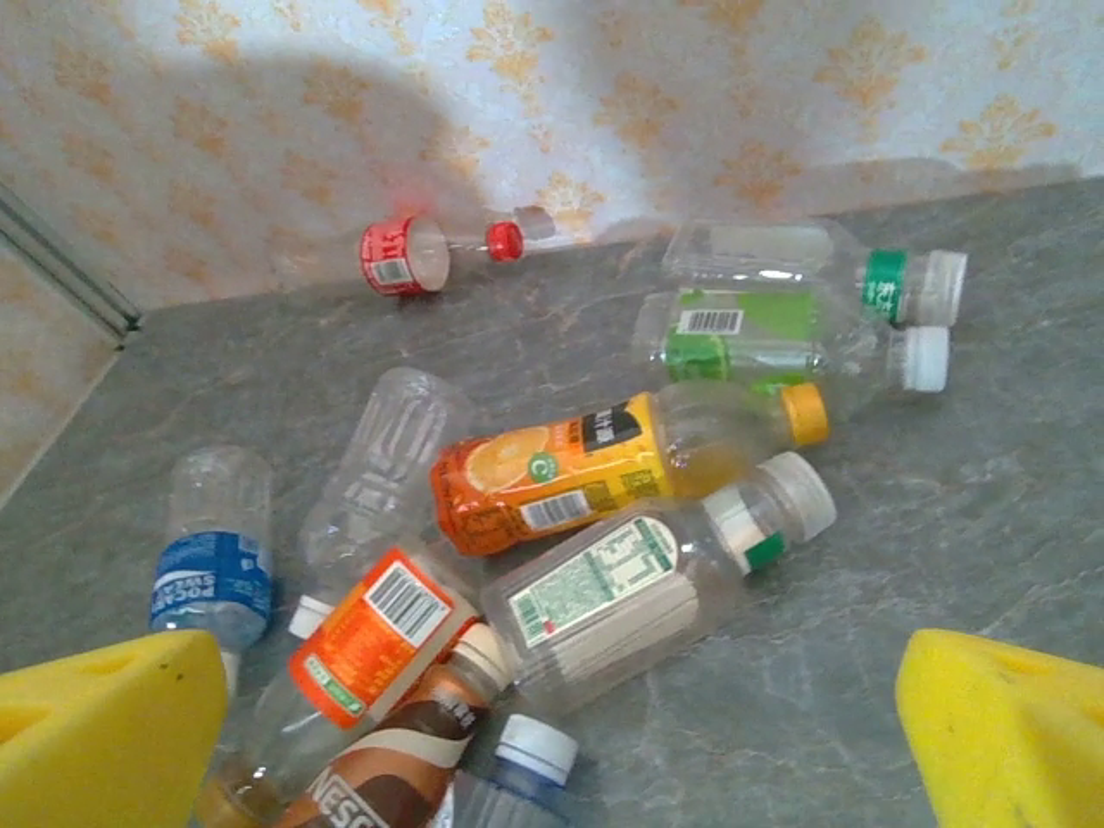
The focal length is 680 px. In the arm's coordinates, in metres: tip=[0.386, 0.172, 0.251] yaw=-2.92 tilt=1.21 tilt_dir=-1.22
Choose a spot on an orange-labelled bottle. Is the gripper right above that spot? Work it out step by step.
Orange-labelled bottle: pixel (364, 647)
Spot straight below the gripper: below the picture
Error right in the picture ≈ -0.157 m
Error up in the picture ≈ 0.091 m
Picture right, in the arm's axes = (cos(yaw), sin(yaw)) = (cos(-2.92), sin(-2.92)) = (-0.976, -0.220)
Picture up, in the arm's axes = (-sin(yaw), cos(yaw)) = (0.220, -0.976)
Move = error right * picture right + error up * picture up = -0.157 * (-0.976, -0.220) + 0.091 * (0.220, -0.976) = (0.173, -0.054) m
Target = tip + move = (0.386, 0.172) + (0.173, -0.054) = (0.559, 0.118) m
Distance to move = sqrt(0.173^2 + (-0.054)^2) = 0.181 m
Lined up (within 0.02 m)? 0.181 >= 0.02, so no
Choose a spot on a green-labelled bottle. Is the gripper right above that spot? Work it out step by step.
Green-labelled bottle: pixel (759, 330)
Spot straight below the gripper: below the picture
Error right in the picture ≈ 0.052 m
Error up in the picture ≈ 0.228 m
Picture right, in the arm's axes = (cos(yaw), sin(yaw)) = (cos(-2.92), sin(-2.92)) = (-0.976, -0.220)
Picture up, in the arm's axes = (-sin(yaw), cos(yaw)) = (0.220, -0.976)
Move = error right * picture right + error up * picture up = 0.052 * (-0.976, -0.220) + 0.228 * (0.220, -0.976) = (-0.001, -0.234) m
Target = tip + move = (0.386, 0.172) + (-0.001, -0.234) = (0.385, -0.062) m
Distance to move = sqrt((-0.001)^2 + (-0.234)^2) = 0.234 m
Lined up (within 0.02 m)? 0.234 >= 0.02, so no
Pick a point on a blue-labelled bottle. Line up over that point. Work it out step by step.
Blue-labelled bottle: pixel (213, 559)
Spot straight below the gripper: below the picture
Error right in the picture ≈ -0.268 m
Error up in the picture ≈ 0.156 m
Picture right, in the arm's axes = (cos(yaw), sin(yaw)) = (cos(-2.92), sin(-2.92)) = (-0.976, -0.220)
Picture up, in the arm's axes = (-sin(yaw), cos(yaw)) = (0.220, -0.976)
Move = error right * picture right + error up * picture up = -0.268 * (-0.976, -0.220) + 0.156 * (0.220, -0.976) = (0.296, -0.093) m
Target = tip + move = (0.386, 0.172) + (0.296, -0.093) = (0.682, 0.079) m
Distance to move = sqrt(0.296^2 + (-0.093)^2) = 0.310 m
Lined up to begin with (within 0.02 m)? 0.310 >= 0.02, so no
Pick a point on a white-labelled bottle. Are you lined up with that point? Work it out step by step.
White-labelled bottle: pixel (639, 595)
Spot straight below the gripper: below the picture
Error right in the picture ≈ -0.025 m
Error up in the picture ≈ 0.095 m
Picture right, in the arm's axes = (cos(yaw), sin(yaw)) = (cos(-2.92), sin(-2.92)) = (-0.976, -0.220)
Picture up, in the arm's axes = (-sin(yaw), cos(yaw)) = (0.220, -0.976)
Move = error right * picture right + error up * picture up = -0.025 * (-0.976, -0.220) + 0.095 * (0.220, -0.976) = (0.045, -0.087) m
Target = tip + move = (0.386, 0.172) + (0.045, -0.087) = (0.431, 0.085) m
Distance to move = sqrt(0.045^2 + (-0.087)^2) = 0.098 m
Lined up (within 0.02 m)? 0.098 >= 0.02, so no
